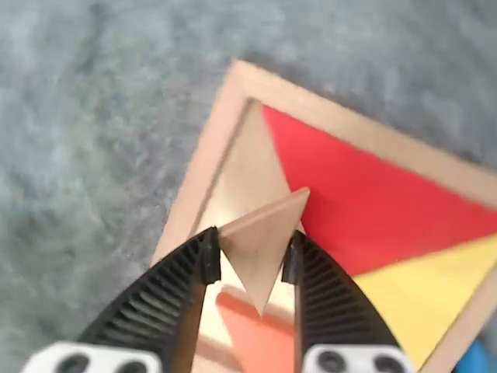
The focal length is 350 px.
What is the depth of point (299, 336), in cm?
8.5
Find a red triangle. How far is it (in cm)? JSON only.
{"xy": [373, 213], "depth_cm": 12.1}
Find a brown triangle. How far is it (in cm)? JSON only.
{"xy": [254, 240], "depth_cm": 12.1}
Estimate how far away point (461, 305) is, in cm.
12.3
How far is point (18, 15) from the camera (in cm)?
13.0
